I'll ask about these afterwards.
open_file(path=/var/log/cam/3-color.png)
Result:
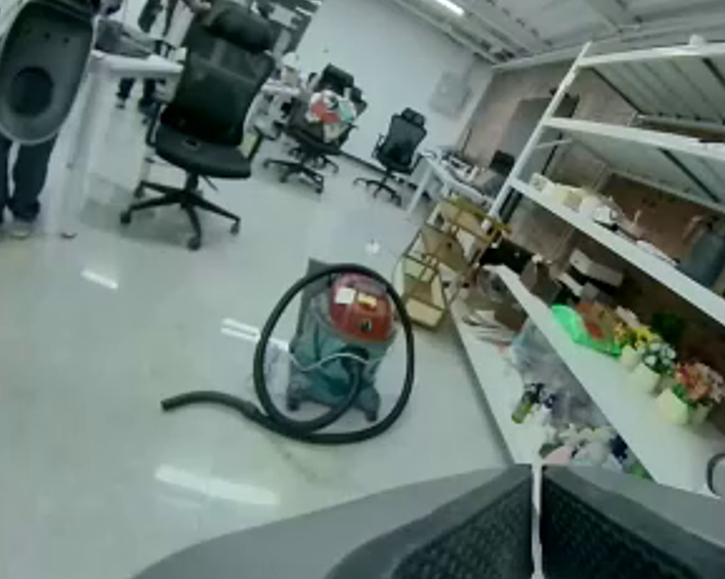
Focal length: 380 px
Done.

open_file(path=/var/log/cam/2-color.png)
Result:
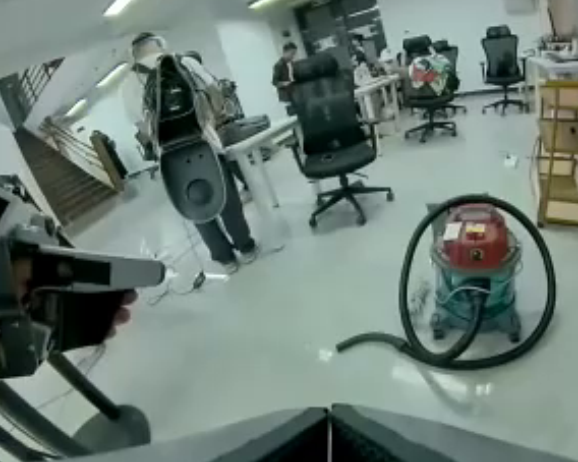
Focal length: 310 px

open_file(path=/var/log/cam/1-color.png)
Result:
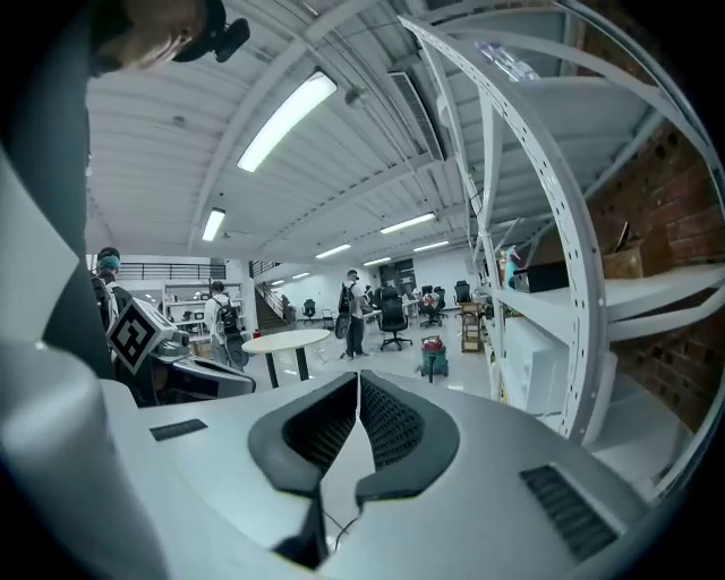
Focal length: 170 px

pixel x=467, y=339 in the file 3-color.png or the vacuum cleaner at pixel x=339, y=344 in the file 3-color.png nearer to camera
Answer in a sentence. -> Of pixel x=467, y=339 in the file 3-color.png and the vacuum cleaner at pixel x=339, y=344 in the file 3-color.png, the one in front from the camera's view is the vacuum cleaner at pixel x=339, y=344 in the file 3-color.png.
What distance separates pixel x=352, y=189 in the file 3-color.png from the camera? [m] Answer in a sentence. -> The distance between the lens and pixel x=352, y=189 in the file 3-color.png is 4.82 m.
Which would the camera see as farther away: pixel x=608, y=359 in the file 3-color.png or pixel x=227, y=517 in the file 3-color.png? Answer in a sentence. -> Comparing how far pixel x=608, y=359 in the file 3-color.png and pixel x=227, y=517 in the file 3-color.png are from the camera, the farther is pixel x=608, y=359 in the file 3-color.png.
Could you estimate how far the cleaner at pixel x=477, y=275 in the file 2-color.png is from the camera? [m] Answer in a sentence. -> The distance between the lens and the cleaner at pixel x=477, y=275 in the file 2-color.png is 0.88 m.
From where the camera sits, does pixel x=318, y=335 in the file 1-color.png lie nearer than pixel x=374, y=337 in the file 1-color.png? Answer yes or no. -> Yes.
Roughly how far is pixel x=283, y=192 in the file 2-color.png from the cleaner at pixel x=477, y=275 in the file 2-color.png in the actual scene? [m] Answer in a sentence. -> The 3D distance between pixel x=283, y=192 in the file 2-color.png and the cleaner at pixel x=477, y=275 in the file 2-color.png comes to 2.53 m.
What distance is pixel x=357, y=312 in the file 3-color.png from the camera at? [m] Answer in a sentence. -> Pixel x=357, y=312 in the file 3-color.png sits 1.32 m from the camera.
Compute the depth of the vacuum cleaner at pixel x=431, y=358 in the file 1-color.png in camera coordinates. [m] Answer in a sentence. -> The distance from the camera to the vacuum cleaner at pixel x=431, y=358 in the file 1-color.png comes out to 1.90 m.
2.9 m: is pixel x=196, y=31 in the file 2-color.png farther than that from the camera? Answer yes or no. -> Yes.
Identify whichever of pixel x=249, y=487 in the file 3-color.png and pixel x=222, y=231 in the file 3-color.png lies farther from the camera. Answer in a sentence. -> Between pixel x=249, y=487 in the file 3-color.png and pixel x=222, y=231 in the file 3-color.png, the one lying at greater depth is pixel x=222, y=231 in the file 3-color.png.
